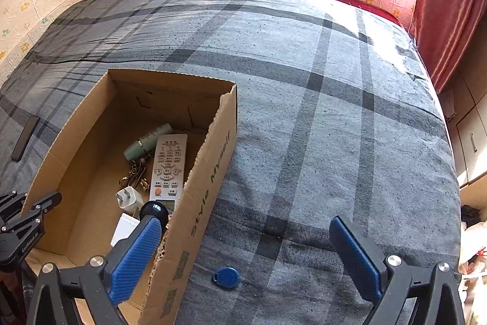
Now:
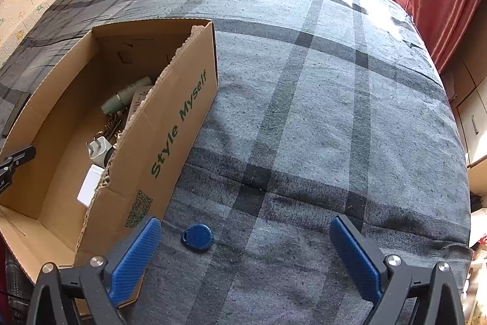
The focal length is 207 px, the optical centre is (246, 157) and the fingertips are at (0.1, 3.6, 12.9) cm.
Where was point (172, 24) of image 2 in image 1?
[195, 82]
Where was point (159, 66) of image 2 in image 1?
[179, 115]
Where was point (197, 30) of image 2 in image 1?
[225, 100]
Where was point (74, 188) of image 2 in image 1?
[102, 230]
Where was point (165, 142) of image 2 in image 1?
[200, 207]
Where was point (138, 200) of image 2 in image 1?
[181, 258]
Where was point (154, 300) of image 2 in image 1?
out of view
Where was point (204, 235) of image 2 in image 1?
[232, 276]
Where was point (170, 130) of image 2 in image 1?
[204, 195]
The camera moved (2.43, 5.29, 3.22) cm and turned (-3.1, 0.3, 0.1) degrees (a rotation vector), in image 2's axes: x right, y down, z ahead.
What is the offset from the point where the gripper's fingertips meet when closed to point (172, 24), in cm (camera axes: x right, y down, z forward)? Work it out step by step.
Match in image 1: (195, 82)
Lens distortion: too large to triangulate
Depth ≈ 19.4 cm
Right of the camera ≈ -8.8 cm
Down from the camera ≈ -15.5 cm
Offset = (right, down, depth) − fingertips = (-8.8, -15.5, 19.4) − (0.1, 3.6, 12.9) = (-8.9, -19.1, 6.5) cm
Between the fingers? no
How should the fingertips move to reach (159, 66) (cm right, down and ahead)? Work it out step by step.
Match in image 1: (179, 115)
Lens distortion: too large to triangulate
Depth ≈ 26.0 cm
Right of the camera ≈ -12.7 cm
Down from the camera ≈ -13.2 cm
Offset = (right, down, depth) − fingertips = (-12.7, -13.2, 26.0) − (0.1, 3.6, 12.9) = (-12.8, -16.8, 13.1) cm
Between the fingers? no
